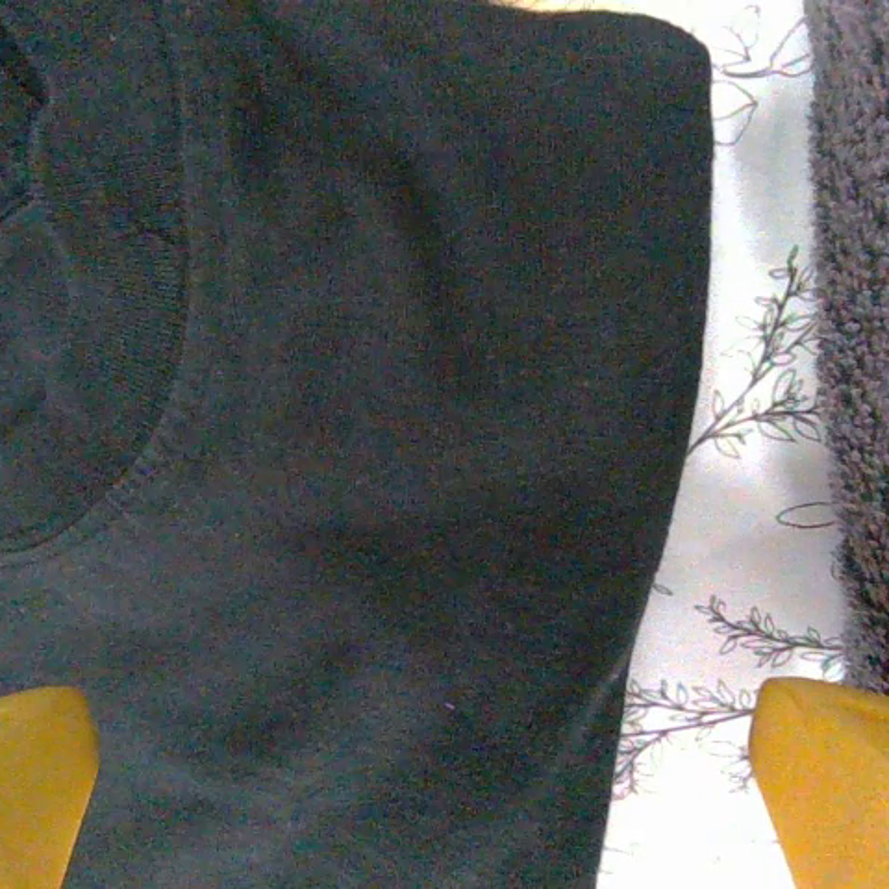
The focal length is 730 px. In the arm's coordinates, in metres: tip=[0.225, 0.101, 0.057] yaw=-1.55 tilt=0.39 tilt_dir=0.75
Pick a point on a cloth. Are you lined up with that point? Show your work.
Cloth: at (267, 430)
Going straight down, the gripper lands at: (483, 596)
Error right in the image ≈ -0.039 m
Error up in the image ≈ 0.032 m
Image right, in the arm's axes = (cos(yaw), sin(yaw)) = (cos(-1.55), sin(-1.55)) = (0.021, -1.000)
Image up, in the arm's axes = (-sin(yaw), cos(yaw)) = (1.000, 0.021)
Move = error right × image right + error up × image up = -0.039 × (0.021, -1.000) + 0.032 × (1.000, 0.021) = (0.031, 0.040) m
Goal = tip + move = (0.225, 0.101) + (0.031, 0.040) = (0.256, 0.141) m
Distance to move = √(0.031² + 0.040²) = 0.051 m
Lined up (within 0.02 m)? 0.051 ≥ 0.02, so no
